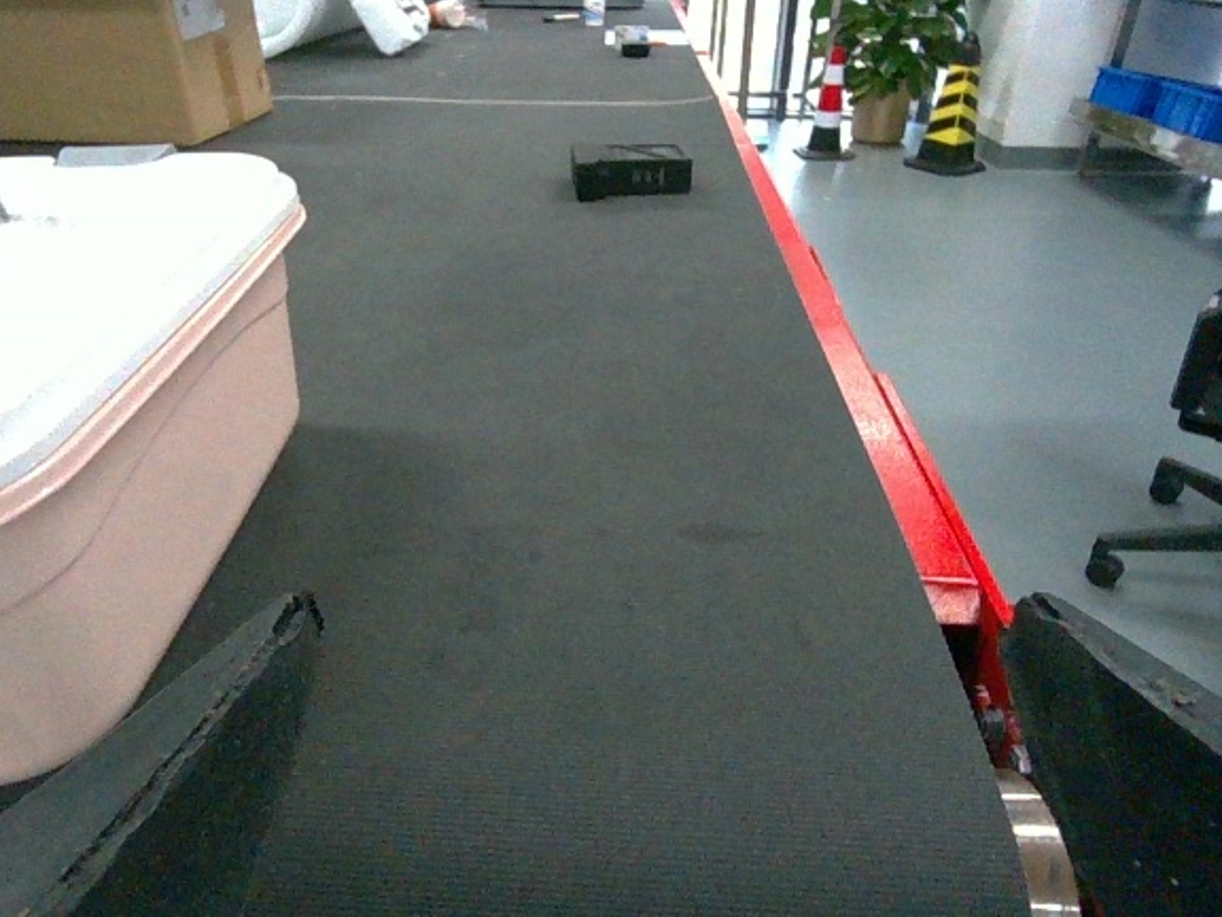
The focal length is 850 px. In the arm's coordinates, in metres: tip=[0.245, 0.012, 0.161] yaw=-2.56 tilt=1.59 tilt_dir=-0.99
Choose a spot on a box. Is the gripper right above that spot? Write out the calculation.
Box: pixel (75, 451)
Spot straight below the gripper: below the image
Error right in the image ≈ -0.166 m
Error up in the image ≈ 0.144 m
Image right, in the arm's axes = (cos(yaw), sin(yaw)) = (cos(-2.56), sin(-2.56)) = (-0.836, -0.549)
Image up, in the arm's axes = (-sin(yaw), cos(yaw)) = (0.549, -0.836)
Move = error right × image right + error up × image up = -0.166 × (-0.836, -0.549) + 0.144 × (0.549, -0.836) = (0.218, -0.029) m
New position = tip + move = (0.245, 0.012) + (0.218, -0.029) = (0.463, -0.017) m
Distance to move = √(0.218² + (-0.029)²) = 0.220 m
Lined up (within 0.02 m)? 0.220 ≥ 0.02, so no
